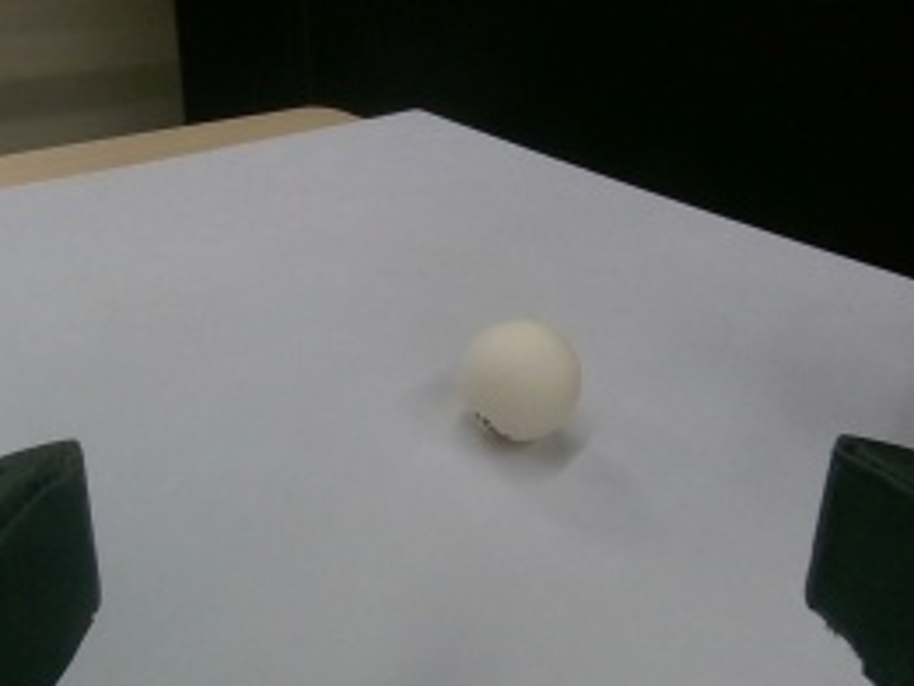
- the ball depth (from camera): 0.236 m.
